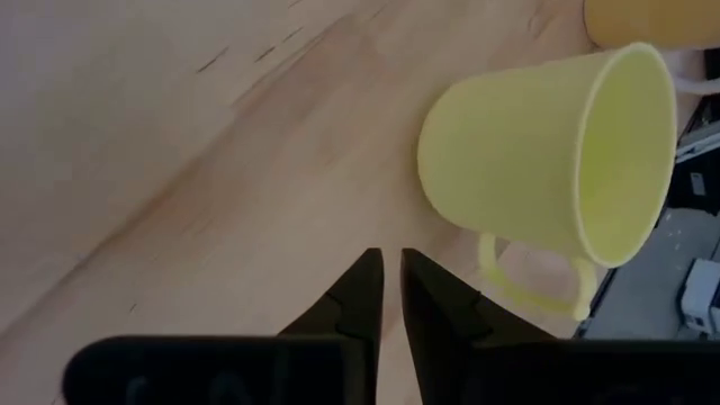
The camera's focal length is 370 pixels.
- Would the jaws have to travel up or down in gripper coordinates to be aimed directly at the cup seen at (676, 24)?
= up
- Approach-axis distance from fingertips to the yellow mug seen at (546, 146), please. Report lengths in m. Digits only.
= 0.035
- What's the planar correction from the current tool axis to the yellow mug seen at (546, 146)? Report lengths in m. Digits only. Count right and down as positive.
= (0.056, -0.031)
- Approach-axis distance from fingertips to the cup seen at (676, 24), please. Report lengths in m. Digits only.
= 0.159
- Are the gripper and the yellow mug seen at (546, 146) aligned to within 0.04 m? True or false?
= false
